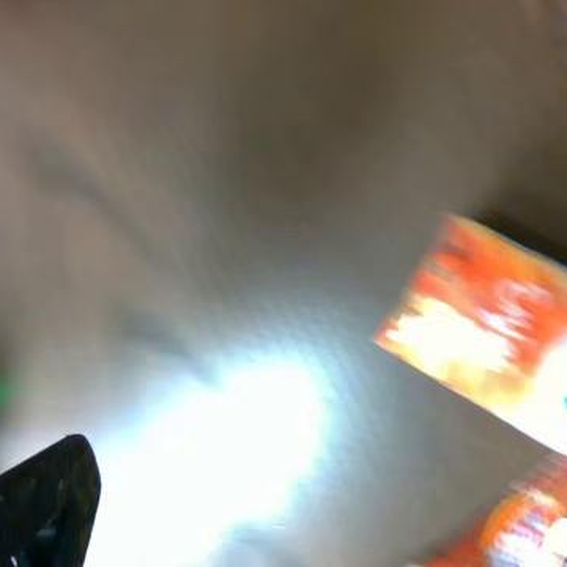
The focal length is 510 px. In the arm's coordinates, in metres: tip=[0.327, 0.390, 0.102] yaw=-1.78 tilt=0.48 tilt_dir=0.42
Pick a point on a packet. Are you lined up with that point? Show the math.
Packet: pixel (507, 325)
Spot straight below the gripper: (414, 374)
Gap right in the image ~ 0.030 m
Gap up in the image ~ 0.019 m
Image right, in the arm's axes = (cos(yaw), sin(yaw)) = (cos(-1.78), sin(-1.78)) = (-0.208, -0.978)
Image up, in the arm's axes = (-sin(yaw), cos(yaw)) = (0.978, -0.208)
Move = gap right * image right + gap up * image up = 0.030 * (-0.208, -0.978) + 0.019 * (0.978, -0.208) = (0.012, -0.033) m
Goal = tip + move = (0.327, 0.390) + (0.012, -0.033) = (0.339, 0.357) m
Distance to move = sqrt(0.012**2 + (-0.033)**2) = 0.035 m
Lined up (within 0.02 m)? 0.035 >= 0.02, so no
